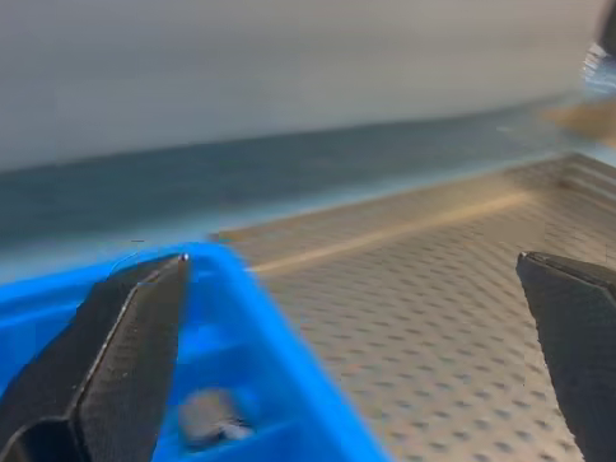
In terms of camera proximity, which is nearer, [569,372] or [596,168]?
[569,372]

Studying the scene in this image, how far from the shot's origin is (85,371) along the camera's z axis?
0.06m

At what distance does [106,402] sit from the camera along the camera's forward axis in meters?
0.07

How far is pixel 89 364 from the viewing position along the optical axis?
2.51 inches

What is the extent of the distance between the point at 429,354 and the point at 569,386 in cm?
24.1

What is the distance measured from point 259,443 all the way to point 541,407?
6.71 inches

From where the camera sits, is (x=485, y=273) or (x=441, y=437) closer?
(x=441, y=437)

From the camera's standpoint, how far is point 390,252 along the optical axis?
0.42 metres

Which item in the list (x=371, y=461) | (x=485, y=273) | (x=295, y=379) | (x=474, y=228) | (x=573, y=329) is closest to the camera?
(x=573, y=329)

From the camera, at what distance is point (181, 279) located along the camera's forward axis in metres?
0.10

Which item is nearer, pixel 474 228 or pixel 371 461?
pixel 371 461

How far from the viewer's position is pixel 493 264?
41.4 cm

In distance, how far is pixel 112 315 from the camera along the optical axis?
0.07m

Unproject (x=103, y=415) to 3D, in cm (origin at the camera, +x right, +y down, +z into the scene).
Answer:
(-2.7, 2.4, 6.4)

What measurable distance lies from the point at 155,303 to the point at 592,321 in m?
0.07

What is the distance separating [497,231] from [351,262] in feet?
0.50

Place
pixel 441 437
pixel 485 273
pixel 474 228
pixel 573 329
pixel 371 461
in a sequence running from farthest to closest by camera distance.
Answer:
pixel 474 228 > pixel 485 273 > pixel 441 437 > pixel 371 461 > pixel 573 329

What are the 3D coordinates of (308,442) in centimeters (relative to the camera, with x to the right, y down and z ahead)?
(0.0, 8.9, 21.0)

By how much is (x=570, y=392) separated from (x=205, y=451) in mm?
178

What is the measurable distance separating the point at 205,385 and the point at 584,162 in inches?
18.20

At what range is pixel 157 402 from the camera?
82mm

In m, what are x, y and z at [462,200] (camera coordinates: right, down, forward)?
(0.148, -0.030, 0.478)

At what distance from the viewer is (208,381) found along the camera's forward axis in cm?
24.9
